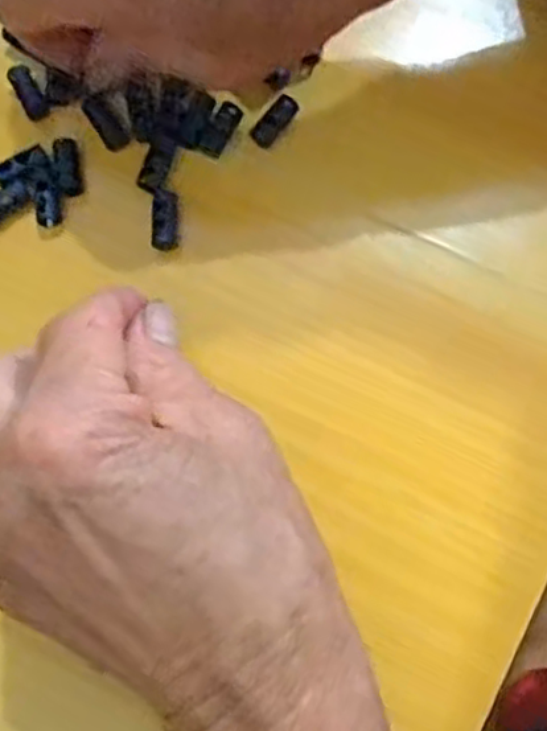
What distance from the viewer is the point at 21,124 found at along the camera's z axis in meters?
0.293

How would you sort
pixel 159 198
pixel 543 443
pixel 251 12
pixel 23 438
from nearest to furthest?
pixel 23 438
pixel 251 12
pixel 543 443
pixel 159 198

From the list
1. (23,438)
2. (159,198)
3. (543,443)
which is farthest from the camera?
(159,198)

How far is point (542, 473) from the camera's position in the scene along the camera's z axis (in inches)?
9.72

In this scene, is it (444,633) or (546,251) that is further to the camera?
(546,251)

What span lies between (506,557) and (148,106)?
0.619ft

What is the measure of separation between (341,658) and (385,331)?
0.112 metres

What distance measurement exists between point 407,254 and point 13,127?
0.140 meters

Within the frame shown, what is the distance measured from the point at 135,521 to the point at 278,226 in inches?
5.09

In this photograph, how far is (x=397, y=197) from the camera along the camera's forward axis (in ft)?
0.910

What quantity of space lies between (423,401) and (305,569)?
85mm

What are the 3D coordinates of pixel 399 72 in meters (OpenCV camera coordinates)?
(0.044, -0.100, 0.288)

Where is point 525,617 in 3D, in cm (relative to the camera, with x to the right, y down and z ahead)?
(7.4, 7.4, 23.7)

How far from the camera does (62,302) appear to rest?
277mm

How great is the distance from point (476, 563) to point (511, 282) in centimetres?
9.0

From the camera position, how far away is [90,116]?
0.289 meters

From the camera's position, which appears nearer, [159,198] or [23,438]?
[23,438]

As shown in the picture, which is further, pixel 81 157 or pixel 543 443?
pixel 81 157

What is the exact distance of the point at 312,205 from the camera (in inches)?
10.93

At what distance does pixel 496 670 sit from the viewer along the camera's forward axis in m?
0.234

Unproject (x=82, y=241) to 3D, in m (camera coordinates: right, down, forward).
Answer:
(-0.062, -0.041, 0.281)

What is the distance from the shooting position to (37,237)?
28.3cm

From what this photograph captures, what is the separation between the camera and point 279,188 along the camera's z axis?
281 millimetres
